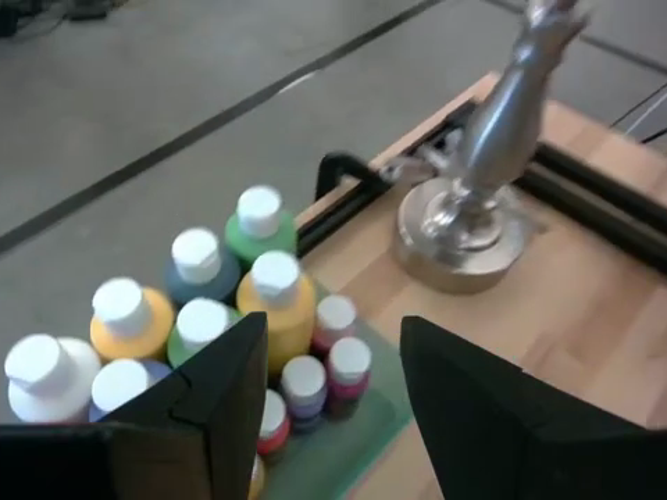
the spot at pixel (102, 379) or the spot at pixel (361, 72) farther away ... The spot at pixel (361, 72).
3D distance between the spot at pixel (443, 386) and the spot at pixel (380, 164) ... 0.46 m.
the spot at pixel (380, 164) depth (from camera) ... 0.52 m.
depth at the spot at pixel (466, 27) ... 2.47 m.
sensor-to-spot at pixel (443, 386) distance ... 0.08 m.
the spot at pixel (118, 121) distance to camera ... 1.85 m.
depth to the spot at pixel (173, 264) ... 0.28 m.
